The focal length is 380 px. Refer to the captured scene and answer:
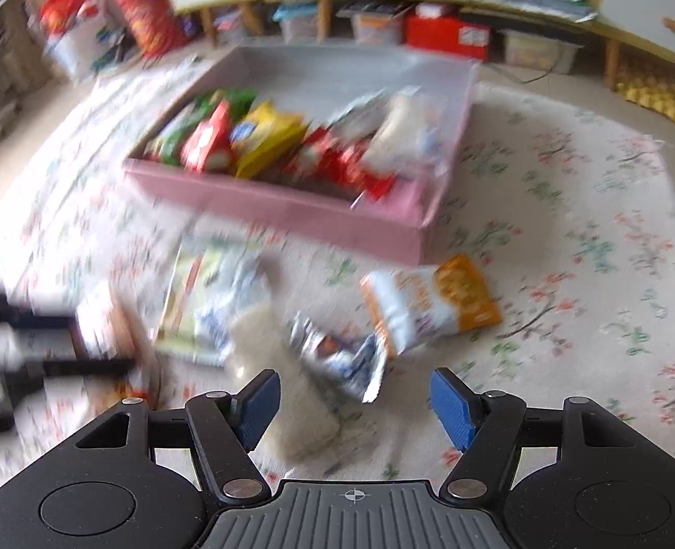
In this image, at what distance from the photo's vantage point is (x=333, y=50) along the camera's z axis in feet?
1.063

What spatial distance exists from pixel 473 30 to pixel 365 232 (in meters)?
0.905

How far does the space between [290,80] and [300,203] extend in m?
0.213

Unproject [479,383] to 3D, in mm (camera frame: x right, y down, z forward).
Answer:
(76, 58, 191)

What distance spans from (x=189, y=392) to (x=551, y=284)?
0.762ft

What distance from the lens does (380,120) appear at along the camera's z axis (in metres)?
0.262

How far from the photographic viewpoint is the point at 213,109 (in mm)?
285

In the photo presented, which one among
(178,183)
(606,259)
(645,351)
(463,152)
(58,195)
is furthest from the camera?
(58,195)

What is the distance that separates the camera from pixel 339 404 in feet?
0.643

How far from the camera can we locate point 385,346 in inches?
7.70

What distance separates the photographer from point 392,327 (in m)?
0.198

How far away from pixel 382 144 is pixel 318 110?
13.7cm

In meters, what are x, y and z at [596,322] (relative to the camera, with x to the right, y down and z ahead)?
(0.157, 0.029, 0.194)

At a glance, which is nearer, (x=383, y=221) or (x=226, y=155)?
(x=383, y=221)

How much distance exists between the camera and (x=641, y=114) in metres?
0.712

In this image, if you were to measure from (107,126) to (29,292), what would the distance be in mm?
233

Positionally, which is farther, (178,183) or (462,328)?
(178,183)

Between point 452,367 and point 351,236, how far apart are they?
0.097 meters

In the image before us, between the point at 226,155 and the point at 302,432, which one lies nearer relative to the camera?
the point at 302,432

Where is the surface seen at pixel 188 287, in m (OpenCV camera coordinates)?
(-0.097, 0.008, 0.236)

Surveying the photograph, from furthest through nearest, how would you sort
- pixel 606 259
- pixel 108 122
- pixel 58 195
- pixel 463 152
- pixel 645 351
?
pixel 108 122, pixel 58 195, pixel 463 152, pixel 606 259, pixel 645 351

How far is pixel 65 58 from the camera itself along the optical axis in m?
1.233

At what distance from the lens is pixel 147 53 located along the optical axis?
123.6cm
